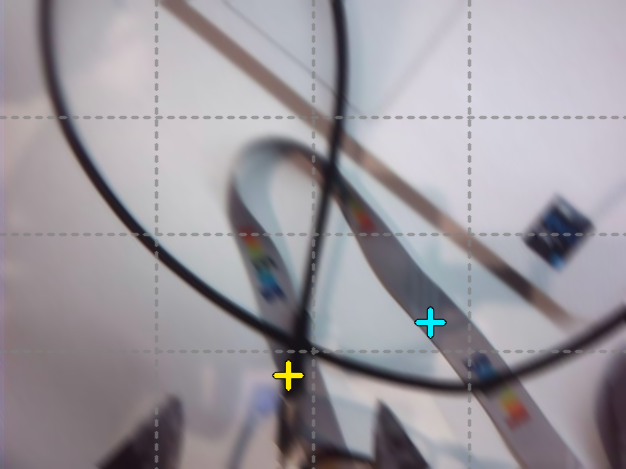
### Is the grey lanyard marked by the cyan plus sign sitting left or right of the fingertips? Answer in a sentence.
Relative to my fingers, the grey lanyard marked by the cyan plus sign is on my right.

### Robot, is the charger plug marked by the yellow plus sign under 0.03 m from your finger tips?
No

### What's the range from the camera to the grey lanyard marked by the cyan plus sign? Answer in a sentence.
From where the picture was taken, the grey lanyard marked by the cyan plus sign is about 0.149 m away.

